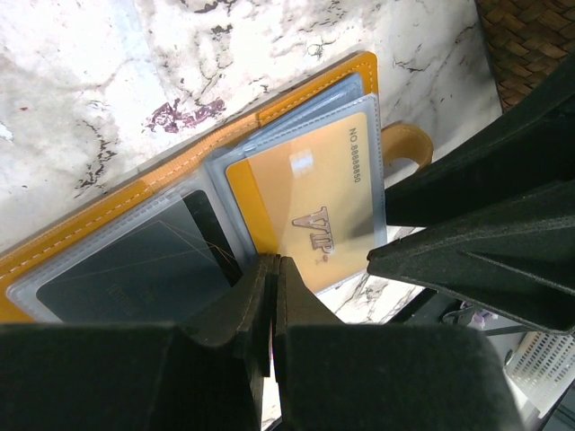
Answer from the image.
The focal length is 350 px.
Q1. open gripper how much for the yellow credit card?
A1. 5.4 cm

